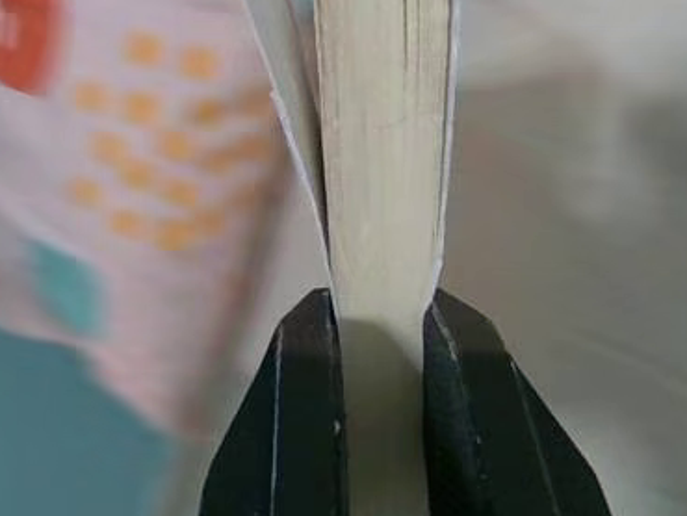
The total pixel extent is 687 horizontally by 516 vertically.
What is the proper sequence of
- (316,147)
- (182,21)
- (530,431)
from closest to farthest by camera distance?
(530,431), (316,147), (182,21)

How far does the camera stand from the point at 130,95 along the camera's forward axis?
375 millimetres

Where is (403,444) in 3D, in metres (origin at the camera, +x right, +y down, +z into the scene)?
(0.008, 0.024, 0.097)

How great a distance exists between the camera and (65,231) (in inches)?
15.19

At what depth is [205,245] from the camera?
40.9 centimetres

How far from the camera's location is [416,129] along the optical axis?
0.331ft

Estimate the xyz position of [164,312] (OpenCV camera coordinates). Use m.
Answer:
(-0.098, 0.030, 0.408)

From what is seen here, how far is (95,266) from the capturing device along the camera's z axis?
1.275ft

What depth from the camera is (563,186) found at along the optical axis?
29.2 cm

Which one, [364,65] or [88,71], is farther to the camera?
[88,71]

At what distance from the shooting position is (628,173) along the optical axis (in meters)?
0.275

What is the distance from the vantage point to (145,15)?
371 millimetres

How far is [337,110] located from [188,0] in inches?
11.88

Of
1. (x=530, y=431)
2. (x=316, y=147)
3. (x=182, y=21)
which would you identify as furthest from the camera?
(x=182, y=21)

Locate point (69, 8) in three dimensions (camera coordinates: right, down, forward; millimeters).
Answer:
(-142, -130, 377)

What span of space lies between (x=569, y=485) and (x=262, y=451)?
1.16 inches

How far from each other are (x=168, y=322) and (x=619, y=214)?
24.4 cm

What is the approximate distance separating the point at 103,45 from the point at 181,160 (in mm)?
71

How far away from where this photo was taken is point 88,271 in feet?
1.277

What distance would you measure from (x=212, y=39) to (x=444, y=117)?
0.302 meters

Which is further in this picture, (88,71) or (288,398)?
(88,71)

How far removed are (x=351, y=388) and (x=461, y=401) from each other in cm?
1.9
